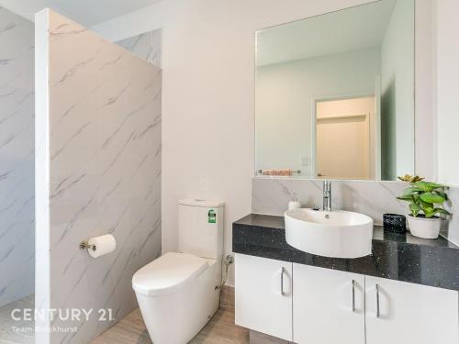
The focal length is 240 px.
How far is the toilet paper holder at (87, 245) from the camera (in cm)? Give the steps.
Endpoints: (79, 245), (96, 247)
Physical size ≈ 10.2 cm
Apparent size = √((96 − 79)² + (247 − 245)²) = 17 px
Distance = focal length × physical size / apparent size = 240 × 10.2 / 17 = 144.0 cm
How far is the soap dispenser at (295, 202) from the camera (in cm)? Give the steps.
Endpoints: (293, 193), (293, 209)
Physical size ≈ 10.5 cm
Apparent size = 209 − 193 = 16 px
Distance = focal length × physical size / apparent size = 240 × 10.5 / 16 = 157.5 cm
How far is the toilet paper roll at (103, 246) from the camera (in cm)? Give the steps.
Endpoints: (87, 250), (115, 240)
Physical size ≈ 18.1 cm
Apparent size = √((115 − 87)² + (250 − 240)²) = 30 px
Distance = focal length × physical size / apparent size = 240 × 18.1 / 30 = 144.8 cm
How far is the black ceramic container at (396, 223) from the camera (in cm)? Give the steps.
Endpoints: (382, 223), (406, 223)
Physical size ≈ 12.7 cm
Apparent size = 406 − 382 = 24 px
Distance = focal length × physical size / apparent size = 240 × 12.7 / 24 = 127.0 cm
